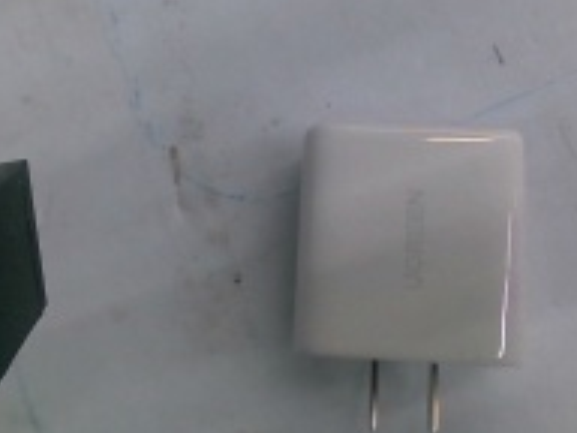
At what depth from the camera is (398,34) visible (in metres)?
0.168

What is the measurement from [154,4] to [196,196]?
0.055 meters

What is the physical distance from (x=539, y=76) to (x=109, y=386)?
0.132 meters

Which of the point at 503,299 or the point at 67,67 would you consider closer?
the point at 503,299

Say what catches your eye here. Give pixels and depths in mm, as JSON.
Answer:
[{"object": "charger", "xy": [410, 242], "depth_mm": 134}]

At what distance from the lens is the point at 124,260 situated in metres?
0.166

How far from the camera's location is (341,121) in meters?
0.167

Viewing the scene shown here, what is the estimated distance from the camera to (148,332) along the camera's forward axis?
16.3 centimetres

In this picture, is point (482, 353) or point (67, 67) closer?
point (482, 353)

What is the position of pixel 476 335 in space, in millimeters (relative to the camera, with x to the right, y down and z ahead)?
(37, 24, 133)

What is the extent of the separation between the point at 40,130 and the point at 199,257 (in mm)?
55

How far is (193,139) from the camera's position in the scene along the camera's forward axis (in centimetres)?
16.8

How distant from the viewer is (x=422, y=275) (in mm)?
134

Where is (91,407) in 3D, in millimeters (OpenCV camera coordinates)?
(-49, 47, 162)

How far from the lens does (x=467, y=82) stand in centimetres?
16.5

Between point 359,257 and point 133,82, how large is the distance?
8.0 cm

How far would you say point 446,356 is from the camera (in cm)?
13.3
